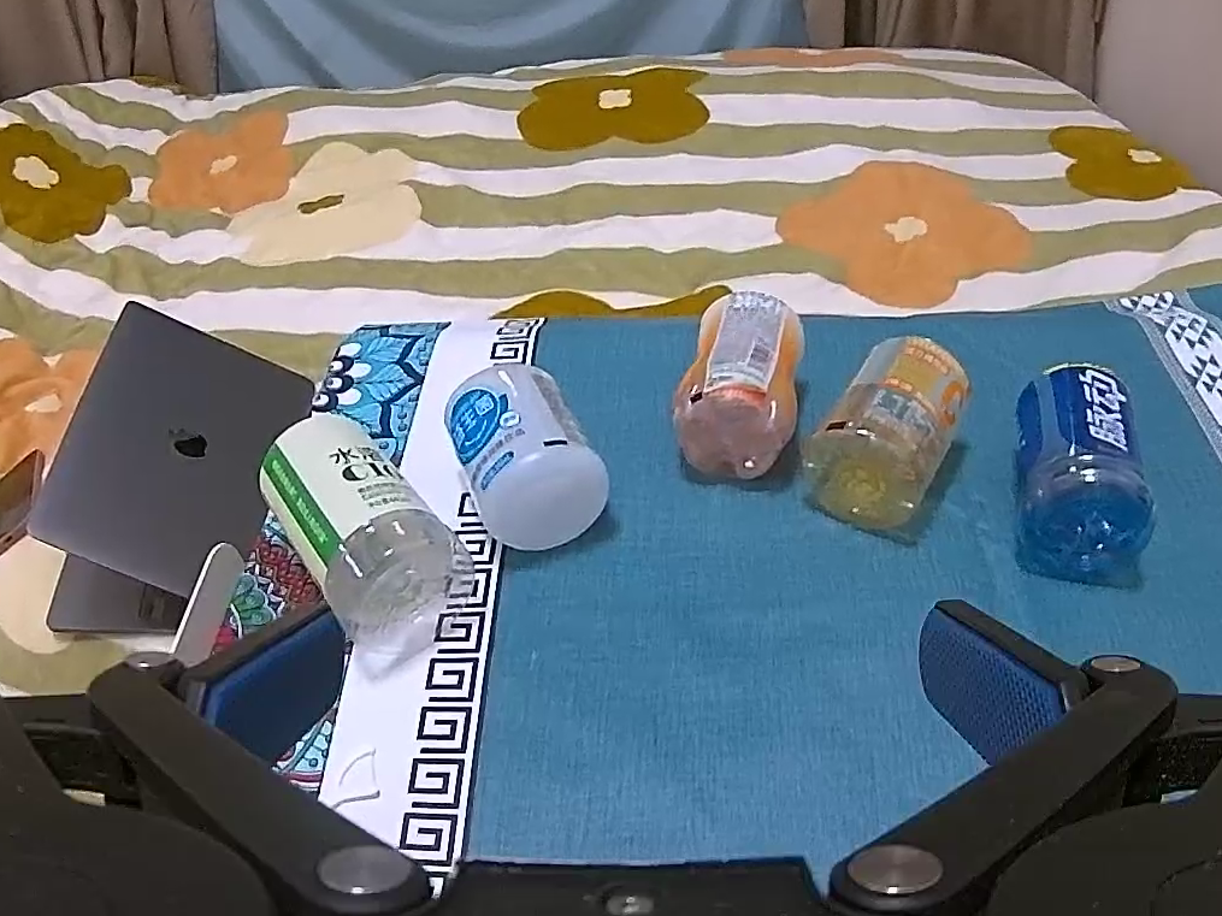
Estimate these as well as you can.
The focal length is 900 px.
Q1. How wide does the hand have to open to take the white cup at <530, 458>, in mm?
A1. 56 millimeters

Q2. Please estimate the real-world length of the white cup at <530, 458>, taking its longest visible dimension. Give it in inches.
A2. 3.6 inches

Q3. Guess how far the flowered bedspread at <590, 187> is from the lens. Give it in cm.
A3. 103.8 centimeters

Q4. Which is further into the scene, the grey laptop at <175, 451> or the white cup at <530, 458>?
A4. the grey laptop

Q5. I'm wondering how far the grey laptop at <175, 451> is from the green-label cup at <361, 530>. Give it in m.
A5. 0.409 meters

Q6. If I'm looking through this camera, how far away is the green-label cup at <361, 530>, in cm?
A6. 34.8 centimeters

